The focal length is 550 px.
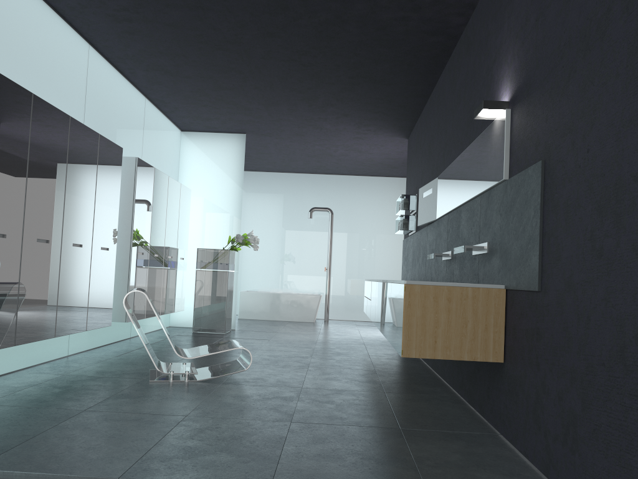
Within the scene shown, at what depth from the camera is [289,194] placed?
14.4 m

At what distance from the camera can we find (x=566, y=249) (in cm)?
300

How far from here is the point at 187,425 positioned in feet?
12.7

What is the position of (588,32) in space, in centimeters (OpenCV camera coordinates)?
(139, -113, 285)

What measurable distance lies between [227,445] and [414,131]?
744 centimetres

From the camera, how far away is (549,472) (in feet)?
10.2

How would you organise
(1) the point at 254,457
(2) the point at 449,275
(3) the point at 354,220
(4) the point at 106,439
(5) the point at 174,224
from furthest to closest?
(3) the point at 354,220 > (5) the point at 174,224 > (2) the point at 449,275 > (4) the point at 106,439 > (1) the point at 254,457

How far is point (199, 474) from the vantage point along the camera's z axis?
9.65 ft

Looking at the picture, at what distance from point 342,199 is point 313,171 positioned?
1.07m

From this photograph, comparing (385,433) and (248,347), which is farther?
(248,347)

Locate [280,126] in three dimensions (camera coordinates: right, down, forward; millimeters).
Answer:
(-698, -2278, 10058)

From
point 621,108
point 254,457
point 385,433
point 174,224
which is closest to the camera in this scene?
point 621,108

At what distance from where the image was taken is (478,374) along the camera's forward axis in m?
4.70

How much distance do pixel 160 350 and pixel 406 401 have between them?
383 centimetres

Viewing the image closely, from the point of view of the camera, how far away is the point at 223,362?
264 inches

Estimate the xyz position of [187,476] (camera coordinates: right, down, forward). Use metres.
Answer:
(-0.69, 1.18, 2.90)

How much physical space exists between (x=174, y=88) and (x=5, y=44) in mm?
3291

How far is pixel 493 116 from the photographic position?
14.3 feet

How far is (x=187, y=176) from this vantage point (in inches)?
420

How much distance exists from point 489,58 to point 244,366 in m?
3.73

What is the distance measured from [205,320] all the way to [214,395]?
501 centimetres

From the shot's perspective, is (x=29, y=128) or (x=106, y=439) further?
(x=29, y=128)

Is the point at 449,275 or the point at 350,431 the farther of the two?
the point at 449,275
